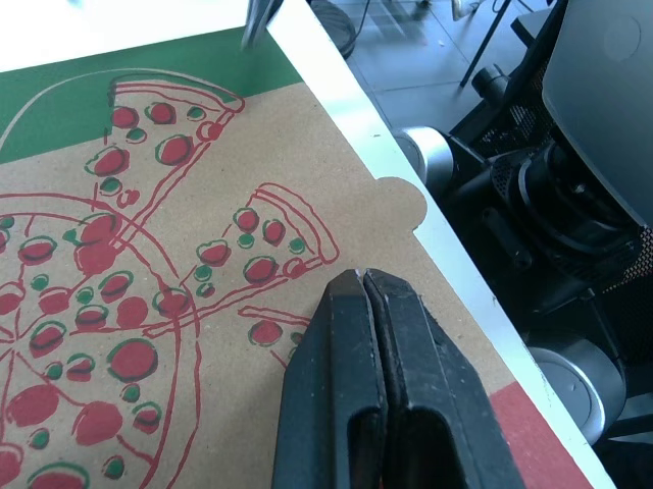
Prompt: Find the distance between the spot at pixel column 441, row 374 and the camera.
1: 121mm 2: 476mm 3: 240mm 4: 61mm
Response: 4: 61mm

Prompt: Tell me the distance from the viewpoint to the spot at pixel column 49, row 79.
1: 131mm 2: 192mm
Response: 1: 131mm

Prompt: Find out if the spot at pixel column 235, row 167 is farther than 200mm from the camera
1: No 2: Yes
Response: 1: No

Prompt: Which is farther out, the spot at pixel column 283, row 82 or the spot at pixel column 91, row 408?
1: the spot at pixel column 91, row 408 2: the spot at pixel column 283, row 82
Response: 2: the spot at pixel column 283, row 82

Prompt: What depth would a depth sensor at the camera report for the spot at pixel column 225, row 442?
1: 180mm 2: 83mm 3: 38mm
Response: 2: 83mm

Prompt: Depth estimate for the spot at pixel column 147, row 247, please.
1: 61mm 2: 107mm
Response: 2: 107mm

Prompt: I want to know how far the spot at pixel column 441, row 374 is from the spot at pixel column 283, row 82.
1: 41mm 2: 69mm 3: 114mm
Response: 3: 114mm

